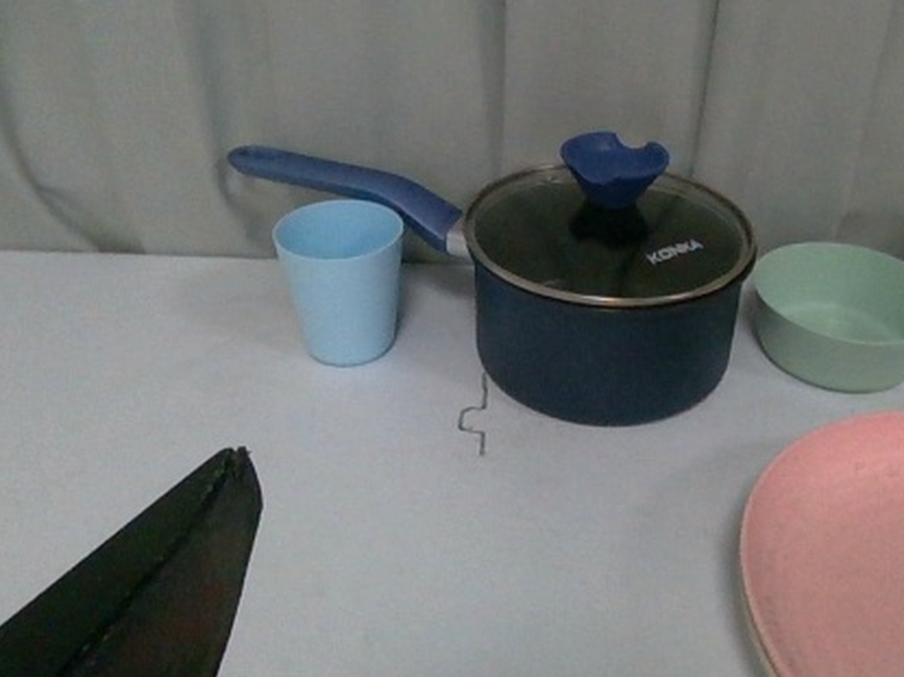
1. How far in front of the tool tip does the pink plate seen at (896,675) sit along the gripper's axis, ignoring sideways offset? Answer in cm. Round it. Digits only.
15
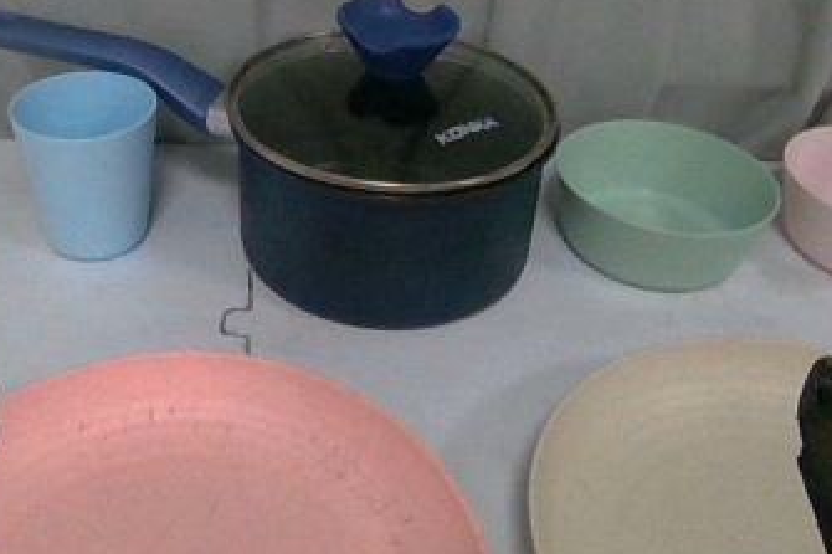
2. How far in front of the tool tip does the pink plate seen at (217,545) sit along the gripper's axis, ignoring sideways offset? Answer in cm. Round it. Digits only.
18
